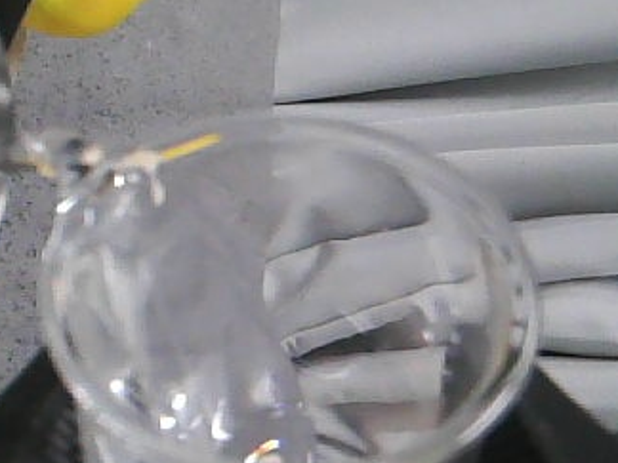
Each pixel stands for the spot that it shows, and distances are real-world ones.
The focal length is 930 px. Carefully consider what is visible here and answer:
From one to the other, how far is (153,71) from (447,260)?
1.301ft

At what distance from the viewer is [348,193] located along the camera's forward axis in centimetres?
11.4

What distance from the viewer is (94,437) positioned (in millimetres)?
100

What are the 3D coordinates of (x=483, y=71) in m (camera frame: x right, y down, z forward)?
(0.124, -0.113, 0.657)

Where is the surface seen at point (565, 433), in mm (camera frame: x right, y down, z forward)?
(24, 19, 90)

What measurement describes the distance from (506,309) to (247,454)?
0.042 metres

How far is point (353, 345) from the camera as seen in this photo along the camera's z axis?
0.134 m

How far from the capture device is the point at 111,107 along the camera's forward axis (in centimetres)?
45.1

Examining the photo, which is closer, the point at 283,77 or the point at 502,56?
the point at 502,56

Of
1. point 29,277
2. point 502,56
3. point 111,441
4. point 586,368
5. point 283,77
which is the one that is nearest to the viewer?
point 111,441

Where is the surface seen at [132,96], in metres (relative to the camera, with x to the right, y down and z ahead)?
(-0.090, -0.069, 0.472)

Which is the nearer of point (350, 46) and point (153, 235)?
point (153, 235)

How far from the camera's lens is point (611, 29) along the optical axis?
2.049 ft

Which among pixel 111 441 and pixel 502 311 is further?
pixel 502 311

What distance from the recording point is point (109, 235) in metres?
0.107

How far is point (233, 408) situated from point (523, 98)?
21.93 inches

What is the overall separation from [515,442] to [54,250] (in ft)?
0.168

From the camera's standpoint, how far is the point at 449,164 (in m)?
0.613

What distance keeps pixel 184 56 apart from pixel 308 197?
433 millimetres

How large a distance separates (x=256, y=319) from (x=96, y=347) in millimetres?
29

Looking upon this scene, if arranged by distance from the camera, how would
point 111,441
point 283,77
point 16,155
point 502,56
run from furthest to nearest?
1. point 283,77
2. point 502,56
3. point 16,155
4. point 111,441

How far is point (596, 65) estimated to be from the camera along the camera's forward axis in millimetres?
643

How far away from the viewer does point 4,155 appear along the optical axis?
0.143 metres
